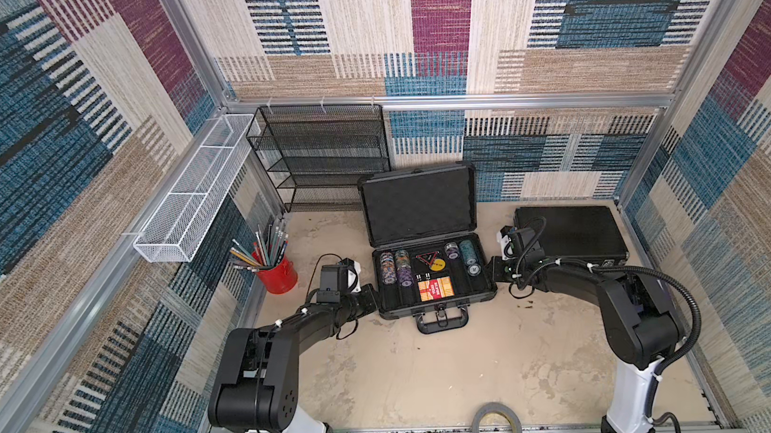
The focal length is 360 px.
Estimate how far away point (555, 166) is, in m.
1.166
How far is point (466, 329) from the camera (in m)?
0.948
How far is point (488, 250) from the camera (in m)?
1.082
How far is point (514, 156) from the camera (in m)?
1.134
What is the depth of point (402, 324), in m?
0.951
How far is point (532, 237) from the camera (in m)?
0.812
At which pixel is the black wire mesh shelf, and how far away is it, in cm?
(295, 139), 106.2 cm
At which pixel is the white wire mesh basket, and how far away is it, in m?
(175, 232), 0.714 m
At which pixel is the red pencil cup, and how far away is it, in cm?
(284, 274), 96.6 cm
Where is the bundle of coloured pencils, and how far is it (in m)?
(268, 249), 0.981 m
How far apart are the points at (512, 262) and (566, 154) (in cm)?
46.3
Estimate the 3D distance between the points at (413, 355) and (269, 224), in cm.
71.4
